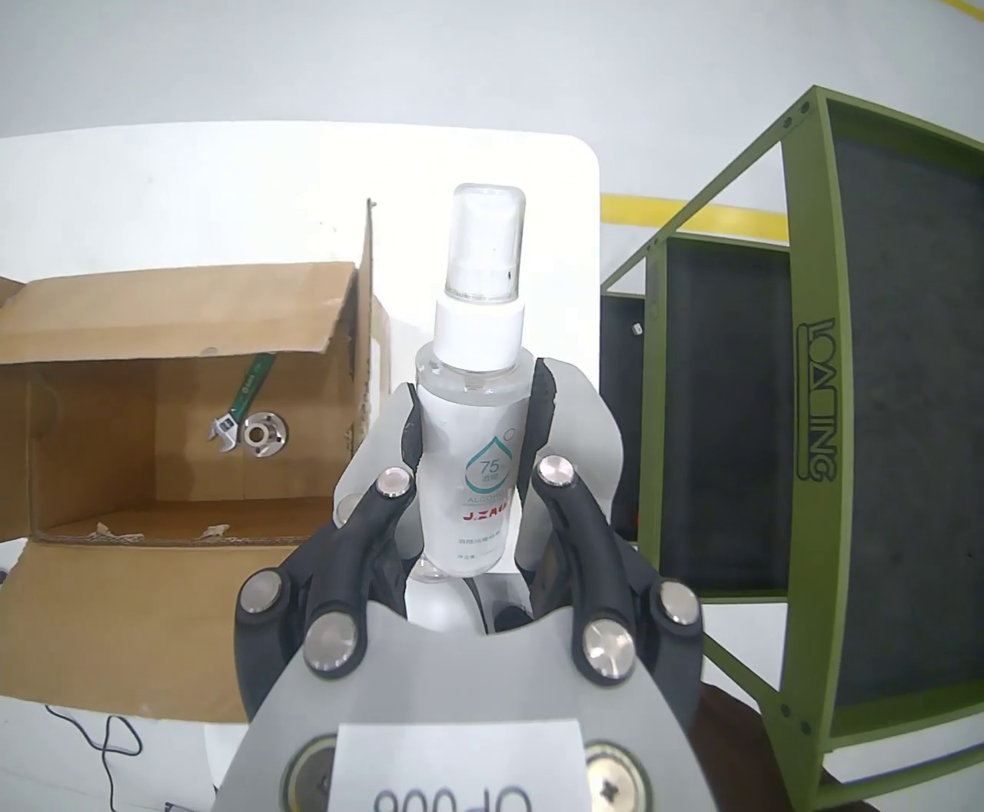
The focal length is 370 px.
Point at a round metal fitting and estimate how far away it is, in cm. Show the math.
Location: (267, 433)
Edge pixels: (248, 417), (280, 450)
Span in the image = √((280 − 248)² + (450 − 417)²) = 46 px
Physical span ≈ 5.9 cm
Depth = focal length × physical span ÷ span in the image = 370 × 5.9 ÷ 46 = 47.5 cm
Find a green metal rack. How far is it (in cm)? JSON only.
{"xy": [809, 385], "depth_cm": 34.5}
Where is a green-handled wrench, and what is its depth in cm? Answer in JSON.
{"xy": [247, 401], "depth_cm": 45.9}
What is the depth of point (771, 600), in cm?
63.9
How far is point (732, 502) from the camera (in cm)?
67.4
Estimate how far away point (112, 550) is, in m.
0.290
